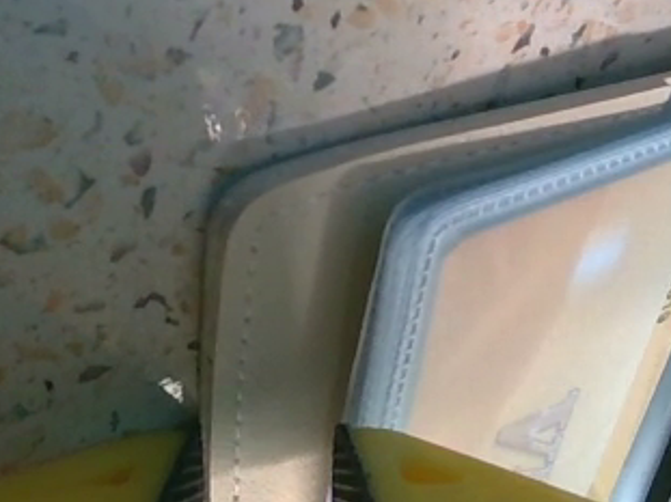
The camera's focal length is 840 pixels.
Measured from the camera, the gold credit card at 546,313 is 0.10 metres away.
A string stretched from the surface at 74,169 to the gold credit card at 546,313 would measure 0.06 metres.
The surface at 119,61 is at a depth of 0.06 metres.
The surface at 74,169 has a depth from the camera of 0.06 metres.
